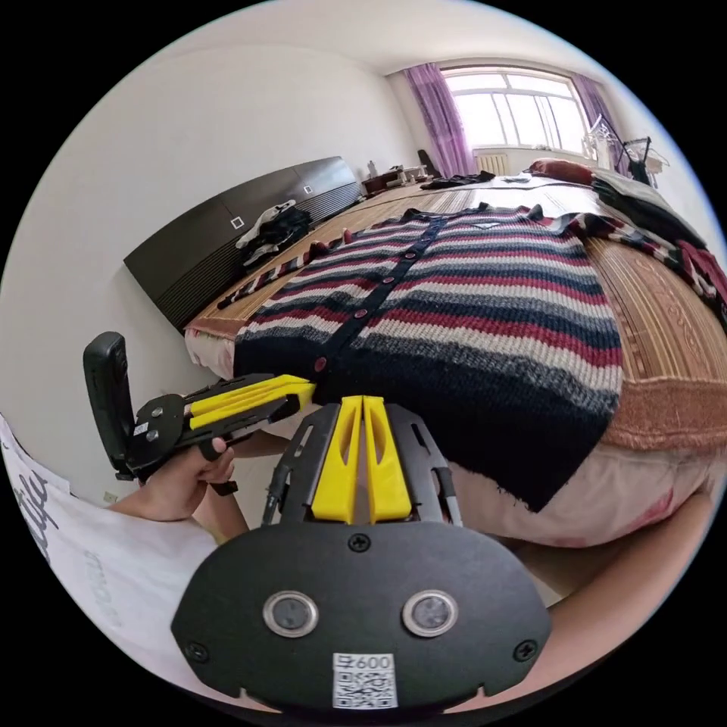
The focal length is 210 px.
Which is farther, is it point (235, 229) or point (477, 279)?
point (235, 229)

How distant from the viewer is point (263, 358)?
31.6 centimetres

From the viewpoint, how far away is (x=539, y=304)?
0.175 metres

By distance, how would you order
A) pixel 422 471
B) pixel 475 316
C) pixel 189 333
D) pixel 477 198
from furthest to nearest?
pixel 189 333
pixel 477 198
pixel 475 316
pixel 422 471

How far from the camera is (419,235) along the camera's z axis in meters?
0.433

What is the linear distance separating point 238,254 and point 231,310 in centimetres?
87.1

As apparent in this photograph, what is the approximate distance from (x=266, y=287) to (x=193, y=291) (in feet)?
2.727

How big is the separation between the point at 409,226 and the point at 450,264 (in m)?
0.296

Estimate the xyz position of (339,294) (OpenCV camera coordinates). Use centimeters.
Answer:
(-4.1, -12.6, 33.2)

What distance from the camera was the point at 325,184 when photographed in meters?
1.501

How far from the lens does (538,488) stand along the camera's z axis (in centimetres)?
10.7

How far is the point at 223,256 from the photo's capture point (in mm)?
1048

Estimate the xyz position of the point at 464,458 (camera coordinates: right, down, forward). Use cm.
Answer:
(7.7, 6.6, 14.6)

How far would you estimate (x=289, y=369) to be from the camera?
0.913 ft

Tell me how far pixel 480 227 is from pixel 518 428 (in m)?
0.454

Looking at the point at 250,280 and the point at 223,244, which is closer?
the point at 250,280

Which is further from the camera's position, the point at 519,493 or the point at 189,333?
the point at 189,333

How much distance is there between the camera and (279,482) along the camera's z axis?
6.6 cm

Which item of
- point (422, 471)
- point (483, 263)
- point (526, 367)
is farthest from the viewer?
point (483, 263)

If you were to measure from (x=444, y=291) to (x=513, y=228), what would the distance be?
293 mm

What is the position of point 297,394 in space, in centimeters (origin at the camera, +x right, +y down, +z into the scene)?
(-6.4, 2.1, 19.6)

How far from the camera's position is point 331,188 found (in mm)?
1563

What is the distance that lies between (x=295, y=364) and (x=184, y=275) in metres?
1.283
